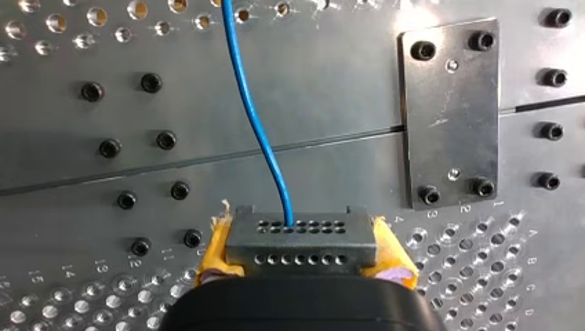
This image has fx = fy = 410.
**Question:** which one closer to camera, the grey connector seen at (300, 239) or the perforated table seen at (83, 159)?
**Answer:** grey connector

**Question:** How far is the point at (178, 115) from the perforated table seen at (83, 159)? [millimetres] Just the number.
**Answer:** 58

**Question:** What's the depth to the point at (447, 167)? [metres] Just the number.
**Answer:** 0.234

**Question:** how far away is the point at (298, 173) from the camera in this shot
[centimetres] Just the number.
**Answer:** 23.6

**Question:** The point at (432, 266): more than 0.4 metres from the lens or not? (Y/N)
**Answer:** N

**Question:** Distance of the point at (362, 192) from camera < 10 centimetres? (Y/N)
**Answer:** N

